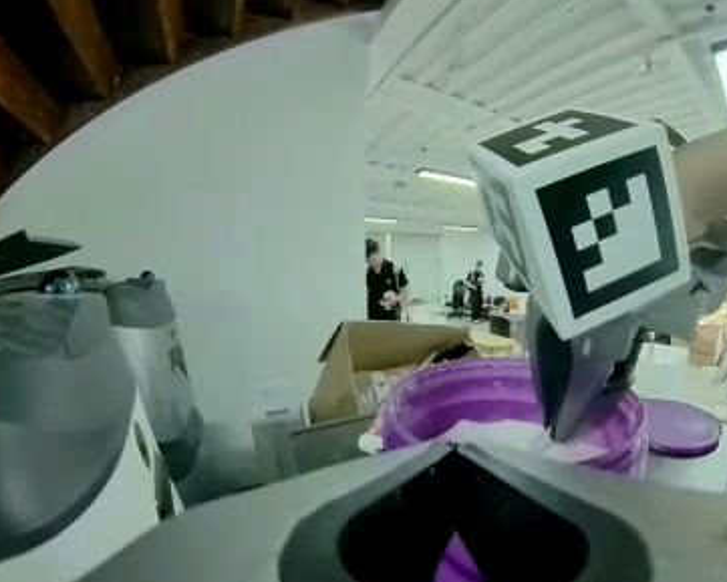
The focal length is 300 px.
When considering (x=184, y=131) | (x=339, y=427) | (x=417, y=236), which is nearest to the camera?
(x=339, y=427)

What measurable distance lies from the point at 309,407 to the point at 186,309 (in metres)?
0.621

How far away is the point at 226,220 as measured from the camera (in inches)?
48.82

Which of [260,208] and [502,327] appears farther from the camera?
[502,327]

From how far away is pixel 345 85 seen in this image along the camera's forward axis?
1.379m

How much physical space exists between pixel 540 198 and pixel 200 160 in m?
1.380

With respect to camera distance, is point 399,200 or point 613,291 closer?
point 613,291

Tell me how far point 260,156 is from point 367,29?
36.23 inches

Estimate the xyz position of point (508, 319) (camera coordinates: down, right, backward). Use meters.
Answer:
(0.383, 1.899, -3.703)

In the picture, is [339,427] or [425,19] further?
[425,19]

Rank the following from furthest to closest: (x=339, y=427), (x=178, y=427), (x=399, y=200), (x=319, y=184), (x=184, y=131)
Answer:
(x=399, y=200) → (x=319, y=184) → (x=184, y=131) → (x=178, y=427) → (x=339, y=427)

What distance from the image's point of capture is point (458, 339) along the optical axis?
1.142 metres

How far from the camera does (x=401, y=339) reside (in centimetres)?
104.2

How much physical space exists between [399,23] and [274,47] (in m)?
0.617

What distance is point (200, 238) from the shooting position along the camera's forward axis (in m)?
1.201

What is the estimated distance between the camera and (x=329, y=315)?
149.8 centimetres

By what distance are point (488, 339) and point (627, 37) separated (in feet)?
10.639

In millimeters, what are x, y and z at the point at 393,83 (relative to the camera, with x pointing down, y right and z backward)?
(-1558, 155, -2044)

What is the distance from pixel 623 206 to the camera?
0.074 m

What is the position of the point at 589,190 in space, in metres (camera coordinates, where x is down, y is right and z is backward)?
(-0.033, 0.069, -0.075)

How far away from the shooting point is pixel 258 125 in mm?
1233

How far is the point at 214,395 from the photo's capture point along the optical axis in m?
1.277

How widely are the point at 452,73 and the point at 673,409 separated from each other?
7.865 feet
